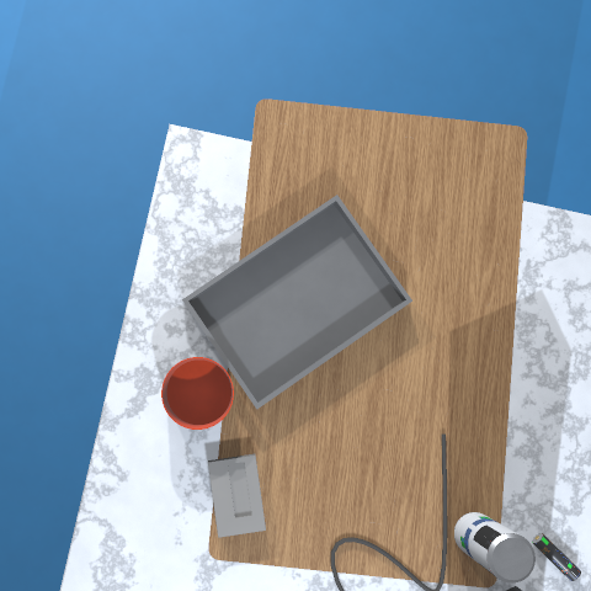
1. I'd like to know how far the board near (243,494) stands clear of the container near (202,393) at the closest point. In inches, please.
Approximately 1.7 inches
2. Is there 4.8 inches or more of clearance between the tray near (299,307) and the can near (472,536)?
Yep
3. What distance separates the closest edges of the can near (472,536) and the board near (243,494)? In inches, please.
Approximately 9.3 inches
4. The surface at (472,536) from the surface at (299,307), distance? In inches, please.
Approximately 13.5 inches
